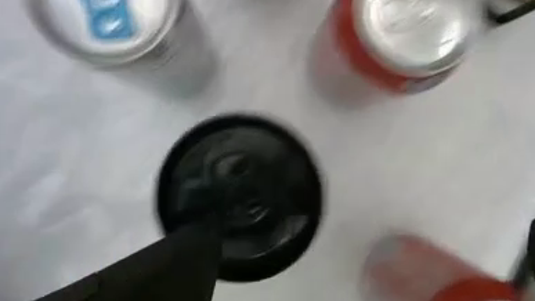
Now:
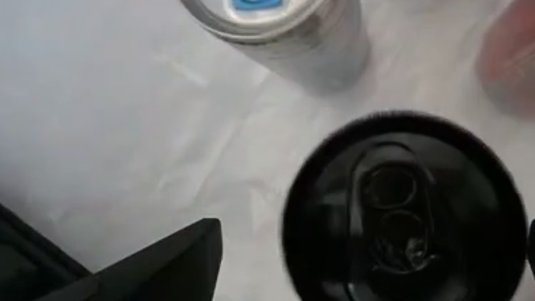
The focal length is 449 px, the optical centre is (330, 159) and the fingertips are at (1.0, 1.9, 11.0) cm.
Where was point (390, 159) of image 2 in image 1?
[230, 149]
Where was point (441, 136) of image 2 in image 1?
[265, 127]
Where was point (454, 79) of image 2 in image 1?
[290, 77]
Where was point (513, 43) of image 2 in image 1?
[325, 51]
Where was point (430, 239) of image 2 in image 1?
[265, 198]
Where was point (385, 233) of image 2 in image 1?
[232, 199]
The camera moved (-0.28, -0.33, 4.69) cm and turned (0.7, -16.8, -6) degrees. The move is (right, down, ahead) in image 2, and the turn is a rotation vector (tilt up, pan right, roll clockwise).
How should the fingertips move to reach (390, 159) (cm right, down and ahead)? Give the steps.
Match in image 1: (230, 149)
Lens distortion: small
With the camera's turn undone = (230, 149) rotated by (-0.7, 16.8, 6) degrees = (364, 151)
Disparity in x = 364 - 390 = -26 px
Pixels from centre = 364 - 330 = 34 px
Depth = (focal length * move right - pixels from centre * move ahead) / disparity = (449 * (-0.28) - 34 * 4.69) / (-26) = (-125.72 - 159.46) / (-26) = -285.18 / (-26) = 11.0 cm
Right of the camera = (x - centre x) * depth / focal length = (390 - 330) * 11.0 / 449 = 1.5 cm
Down from the camera = (y - centre y) * depth / focal length = (159 - 159) * 11.0 / 449 = 0.0 cm
Offset = (right, down, depth) - fingertips = (1.5, 0.0, 11.0) - (1.0, 1.9, 11.0) = (0.5, -1.9, 0.0) cm
Between the fingers? maybe
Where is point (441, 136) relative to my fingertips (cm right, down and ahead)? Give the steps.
Match in image 1: (265, 127)
Lens distortion: small
With the camera's turn undone = (265, 127) rotated by (-0.7, 16.8, 6) degrees = (401, 133)
Disparity in x = 401 - 441 = -40 px
Pixels from centre = 401 - 330 = 71 px
Depth = (focal length * move right - pixels from centre * move ahead) / disparity = (449 * (-0.28) - 71 * 4.69) / (-40) = (-125.72 - 332.99) / (-40) = -458.71 / (-40) = 11.5 cm
Right of the camera = (x - centre x) * depth / focal length = (441 - 330) * 11.5 / 449 = 2.8 cm
Down from the camera = (y - centre y) * depth / focal length = (136 - 159) * 11.5 / 449 = -0.6 cm
Offset = (right, down, depth) - fingertips = (2.8, -0.6, 11.5) - (1.0, 1.9, 11.0) = (1.8, -2.5, 0.5) cm
Between the fingers? no
